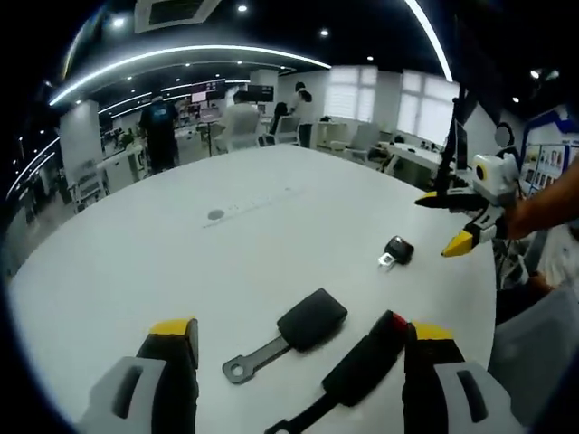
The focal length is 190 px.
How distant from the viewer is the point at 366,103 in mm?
3981

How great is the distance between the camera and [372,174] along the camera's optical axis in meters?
0.757

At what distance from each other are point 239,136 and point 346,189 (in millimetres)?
2116

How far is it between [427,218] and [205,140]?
3433mm

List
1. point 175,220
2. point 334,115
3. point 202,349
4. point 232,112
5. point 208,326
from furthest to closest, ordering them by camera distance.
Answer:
point 334,115, point 232,112, point 175,220, point 208,326, point 202,349

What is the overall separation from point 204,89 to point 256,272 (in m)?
3.810

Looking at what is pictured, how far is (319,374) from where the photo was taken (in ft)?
0.562

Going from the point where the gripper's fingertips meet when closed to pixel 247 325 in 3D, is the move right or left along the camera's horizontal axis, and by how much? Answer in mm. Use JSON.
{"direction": "left", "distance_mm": 67}

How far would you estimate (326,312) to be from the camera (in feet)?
0.691

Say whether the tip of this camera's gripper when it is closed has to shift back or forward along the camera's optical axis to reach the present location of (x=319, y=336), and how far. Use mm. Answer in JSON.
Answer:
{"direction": "forward", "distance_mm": 81}

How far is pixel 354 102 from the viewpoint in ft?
13.670

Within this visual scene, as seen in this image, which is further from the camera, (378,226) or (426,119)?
(426,119)

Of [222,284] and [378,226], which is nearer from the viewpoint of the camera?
[222,284]

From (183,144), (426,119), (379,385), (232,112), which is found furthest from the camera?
(426,119)

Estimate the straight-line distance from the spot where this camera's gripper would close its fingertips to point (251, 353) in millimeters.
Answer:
116

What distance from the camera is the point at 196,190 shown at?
1.752 feet

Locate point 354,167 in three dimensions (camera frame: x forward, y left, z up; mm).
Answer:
(813, -257, 300)

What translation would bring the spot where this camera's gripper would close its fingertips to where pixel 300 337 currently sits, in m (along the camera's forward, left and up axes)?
(0.073, 0.000, -0.055)

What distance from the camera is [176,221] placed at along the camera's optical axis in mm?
394

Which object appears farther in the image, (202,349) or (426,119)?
(426,119)

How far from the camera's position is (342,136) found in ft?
12.310

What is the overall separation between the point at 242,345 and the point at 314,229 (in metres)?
0.267

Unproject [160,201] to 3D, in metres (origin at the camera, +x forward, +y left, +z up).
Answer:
(0.478, 0.422, 0.100)

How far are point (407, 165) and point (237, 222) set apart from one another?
2.849m

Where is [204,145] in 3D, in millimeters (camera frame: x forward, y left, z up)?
(2769, 1586, 1516)

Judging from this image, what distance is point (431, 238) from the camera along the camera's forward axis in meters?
0.397

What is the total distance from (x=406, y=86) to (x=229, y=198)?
204.83 inches
